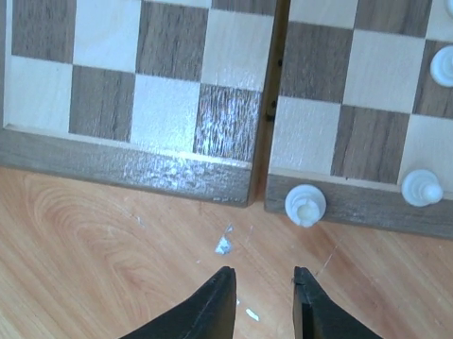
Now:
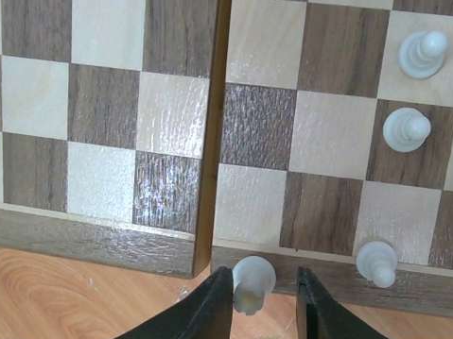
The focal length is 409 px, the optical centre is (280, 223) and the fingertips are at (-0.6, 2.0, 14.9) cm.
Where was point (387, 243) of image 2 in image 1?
[430, 171]
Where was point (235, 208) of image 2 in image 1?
[292, 138]
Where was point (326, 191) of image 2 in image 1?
[376, 123]
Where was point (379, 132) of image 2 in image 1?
[426, 69]
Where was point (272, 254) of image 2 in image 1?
[324, 182]
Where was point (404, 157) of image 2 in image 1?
[448, 92]
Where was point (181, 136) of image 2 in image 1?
[243, 70]
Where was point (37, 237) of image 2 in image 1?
[99, 167]
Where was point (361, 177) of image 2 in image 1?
[408, 111]
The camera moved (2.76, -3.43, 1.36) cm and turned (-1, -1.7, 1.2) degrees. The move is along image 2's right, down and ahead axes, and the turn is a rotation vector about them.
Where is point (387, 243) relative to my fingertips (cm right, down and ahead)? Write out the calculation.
Match in image 1: (430, 171)
Lens distortion: small
With the camera's turn undone = (430, 171) rotated by (1, 1.7, -1.2) degrees = (443, 160)
Parallax in y = 160 - 243 = -83 px
Pixels from centre = 160 - 223 = -63 px
Depth = (focal length * move down - pixels from centre * move ahead) / parallax = (409 * (-3.43) - (-63) * 1.36) / (-83) = (-1402.87 - (-85.68)) / (-83) = -1317.19 / (-83) = 15.9 cm
Right of the camera = (x - centre x) * depth / focal length = (387 - 280) * 15.9 / 409 = 4.2 cm
Down from the camera = (y - centre y) * depth / focal length = (243 - 223) * 15.9 / 409 = 0.8 cm
Offset = (right, down, depth) - fingertips = (4.2, 0.8, 15.9) - (-0.6, 2.0, 14.9) = (4.8, -1.2, 1.0) cm
Between the fingers? maybe
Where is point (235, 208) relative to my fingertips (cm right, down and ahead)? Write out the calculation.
Match in image 1: (292, 138)
Lens distortion: small
With the camera's turn undone = (292, 138) rotated by (1, 1.7, -1.2) degrees = (302, 130)
Parallax in y = 130 - 208 = -78 px
Pixels from centre = 130 - 223 = -93 px
Depth = (focal length * move down - pixels from centre * move ahead) / parallax = (409 * (-3.43) - (-93) * 1.36) / (-78) = (-1402.87 - (-126.48)) / (-78) = -1276.39 / (-78) = 16.4 cm
Right of the camera = (x - centre x) * depth / focal length = (235 - 280) * 16.4 / 409 = -1.8 cm
Down from the camera = (y - centre y) * depth / focal length = (208 - 223) * 16.4 / 409 = -0.6 cm
Offset = (right, down, depth) - fingertips = (-1.8, -0.6, 16.4) - (-0.6, 2.0, 14.9) = (-1.2, -2.6, 1.5) cm
Between the fingers? no
